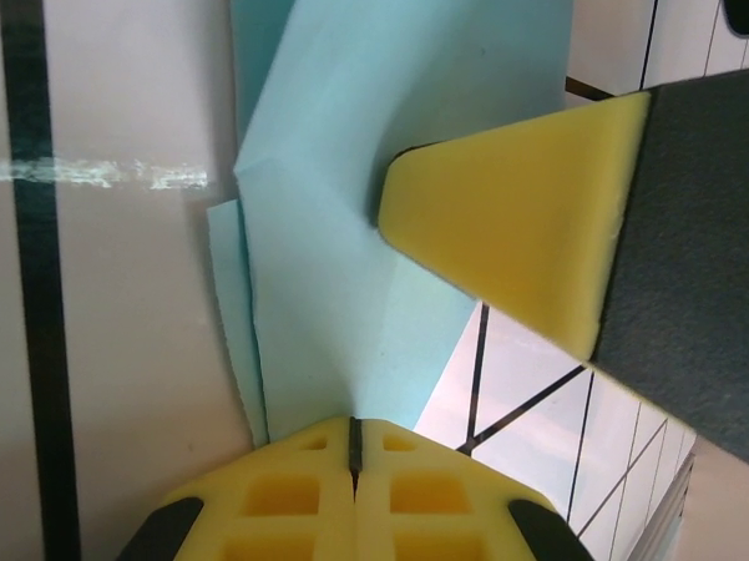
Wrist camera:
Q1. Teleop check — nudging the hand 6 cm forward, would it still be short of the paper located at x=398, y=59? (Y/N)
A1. N.

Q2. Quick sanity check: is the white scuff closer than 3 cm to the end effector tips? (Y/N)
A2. N.

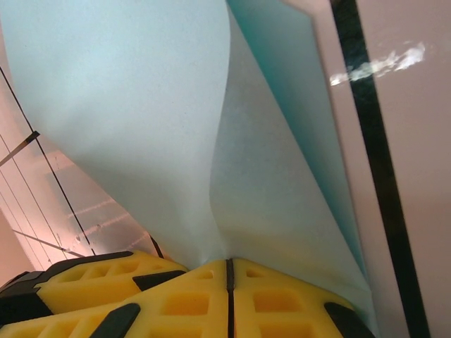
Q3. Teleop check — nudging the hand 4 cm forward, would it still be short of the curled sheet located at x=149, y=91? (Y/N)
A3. N.

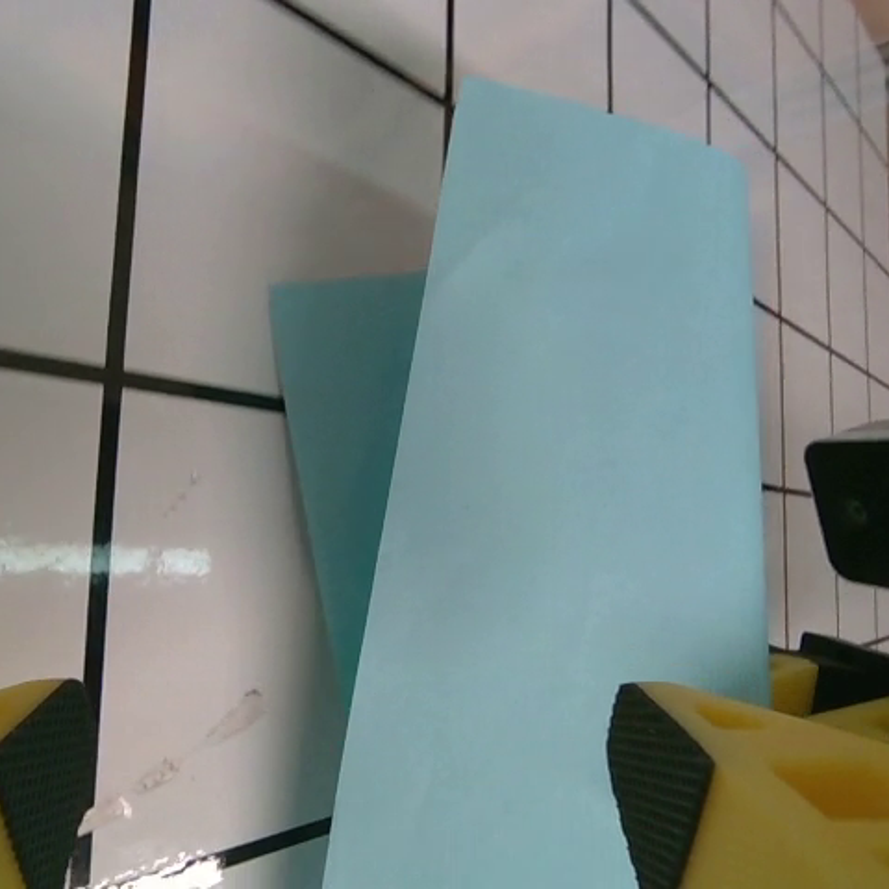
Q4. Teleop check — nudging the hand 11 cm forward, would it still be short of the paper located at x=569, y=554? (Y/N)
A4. N.

